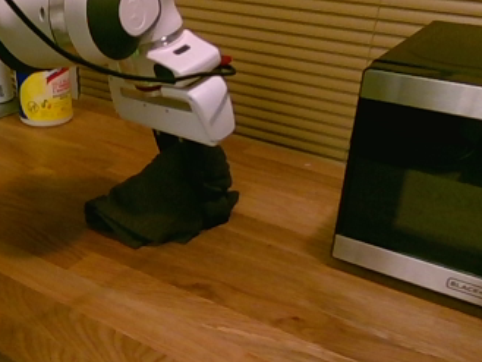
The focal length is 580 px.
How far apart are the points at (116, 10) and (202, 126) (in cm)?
17.1
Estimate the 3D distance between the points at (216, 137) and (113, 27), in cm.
17.4
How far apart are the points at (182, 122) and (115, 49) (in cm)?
15.3
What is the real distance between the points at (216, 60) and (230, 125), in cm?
7.3
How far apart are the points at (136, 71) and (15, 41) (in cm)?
13.8
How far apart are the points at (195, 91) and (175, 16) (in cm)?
8.9
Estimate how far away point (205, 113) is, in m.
0.633
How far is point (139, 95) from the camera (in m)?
0.729
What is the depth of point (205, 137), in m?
0.661
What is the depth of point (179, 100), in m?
0.667
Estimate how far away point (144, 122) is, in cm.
75.2
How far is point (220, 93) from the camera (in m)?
0.639
